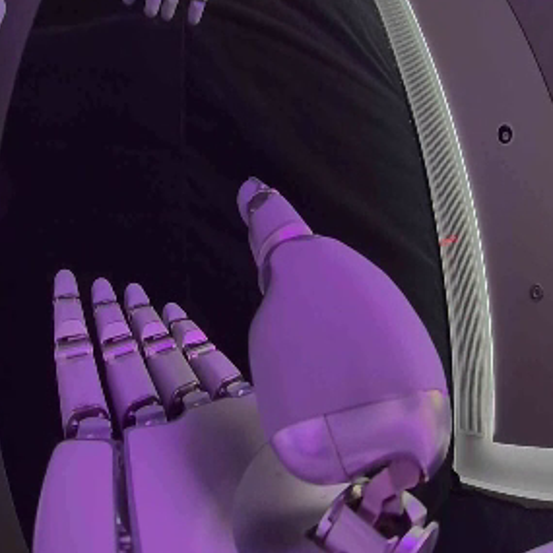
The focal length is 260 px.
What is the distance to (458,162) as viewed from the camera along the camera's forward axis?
41.45 inches

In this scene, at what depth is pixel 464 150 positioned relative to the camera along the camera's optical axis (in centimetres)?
105.9

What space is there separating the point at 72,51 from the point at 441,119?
154.3 cm

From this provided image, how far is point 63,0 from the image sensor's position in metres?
0.400

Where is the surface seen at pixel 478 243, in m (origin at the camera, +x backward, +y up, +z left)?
(-1.013, 0.098, -0.938)

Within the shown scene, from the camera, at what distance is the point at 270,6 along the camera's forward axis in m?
0.803

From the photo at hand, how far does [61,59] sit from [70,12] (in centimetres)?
15.1

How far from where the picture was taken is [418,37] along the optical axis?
1155 millimetres

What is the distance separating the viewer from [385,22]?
1299mm

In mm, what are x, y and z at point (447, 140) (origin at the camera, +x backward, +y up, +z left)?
(-1089, 520, -871)

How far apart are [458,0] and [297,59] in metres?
1.144

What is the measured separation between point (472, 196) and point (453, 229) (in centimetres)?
17.2

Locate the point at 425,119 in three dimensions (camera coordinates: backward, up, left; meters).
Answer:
(-1.166, 0.645, -0.810)

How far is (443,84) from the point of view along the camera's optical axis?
1.103 meters

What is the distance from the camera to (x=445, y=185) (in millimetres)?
1101

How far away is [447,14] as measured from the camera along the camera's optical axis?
101.0 centimetres

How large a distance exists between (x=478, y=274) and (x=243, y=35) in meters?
1.247

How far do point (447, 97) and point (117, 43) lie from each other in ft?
4.913
